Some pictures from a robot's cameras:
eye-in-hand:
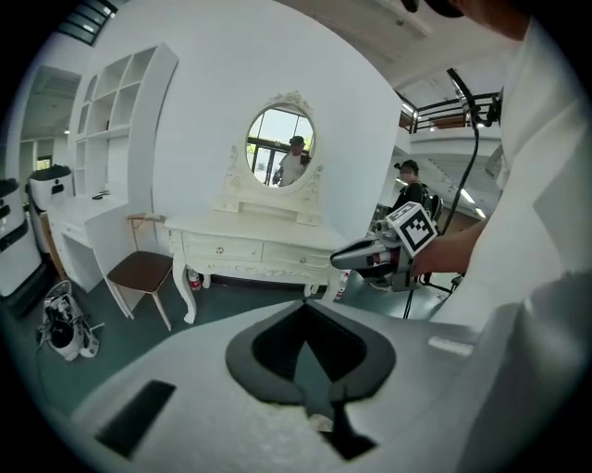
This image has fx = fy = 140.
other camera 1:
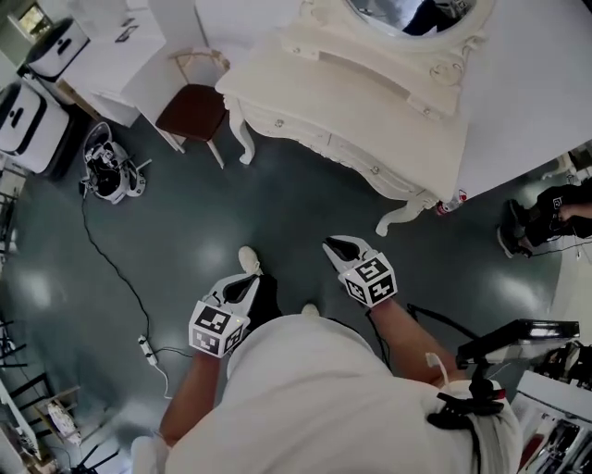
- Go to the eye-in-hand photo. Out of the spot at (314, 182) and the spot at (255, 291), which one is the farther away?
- Of the spot at (314, 182) and the spot at (255, 291), the more remote from the camera is the spot at (255, 291).
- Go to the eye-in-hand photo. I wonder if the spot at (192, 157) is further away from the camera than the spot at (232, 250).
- yes
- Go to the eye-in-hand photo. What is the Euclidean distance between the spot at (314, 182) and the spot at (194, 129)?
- Measured point to point, the spot at (314, 182) and the spot at (194, 129) are 1.042 meters apart.
